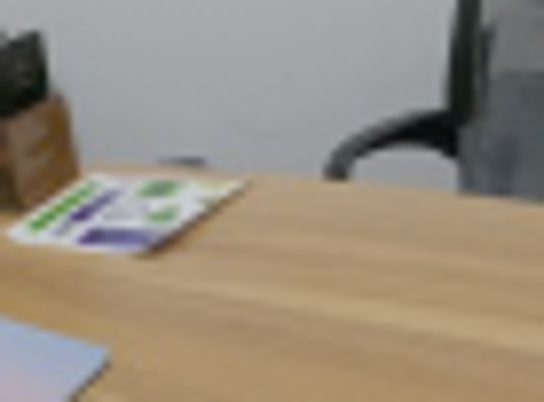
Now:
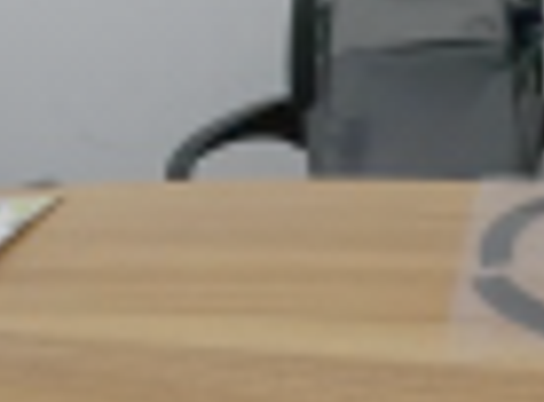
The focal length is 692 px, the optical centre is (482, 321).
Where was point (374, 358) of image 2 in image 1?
[530, 350]
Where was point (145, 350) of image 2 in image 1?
[338, 323]
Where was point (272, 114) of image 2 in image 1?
[428, 125]
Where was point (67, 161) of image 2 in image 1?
[215, 143]
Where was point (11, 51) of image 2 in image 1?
[167, 32]
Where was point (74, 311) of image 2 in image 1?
[271, 283]
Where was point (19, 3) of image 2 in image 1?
out of view
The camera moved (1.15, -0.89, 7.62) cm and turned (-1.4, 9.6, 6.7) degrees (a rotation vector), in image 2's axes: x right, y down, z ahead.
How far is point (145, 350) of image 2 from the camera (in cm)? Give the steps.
Match in image 1: (338, 323)
Lens distortion: too large to triangulate
Depth ≈ 30.3 cm
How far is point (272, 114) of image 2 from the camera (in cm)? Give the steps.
Match in image 1: (428, 125)
Lens distortion: too large to triangulate
Depth ≈ 104.4 cm
